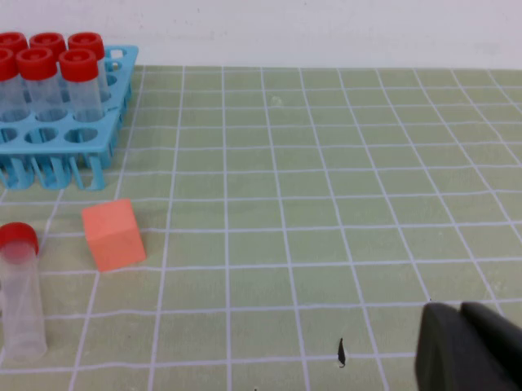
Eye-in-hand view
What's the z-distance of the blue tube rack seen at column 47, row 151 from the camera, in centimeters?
38.3 centimeters.

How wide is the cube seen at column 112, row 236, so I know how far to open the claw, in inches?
1.3 inches.

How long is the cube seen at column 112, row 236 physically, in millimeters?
47 millimeters.

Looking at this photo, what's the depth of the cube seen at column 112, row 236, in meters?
0.338 meters.

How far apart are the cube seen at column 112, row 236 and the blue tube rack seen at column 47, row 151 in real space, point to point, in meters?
0.099 meters.

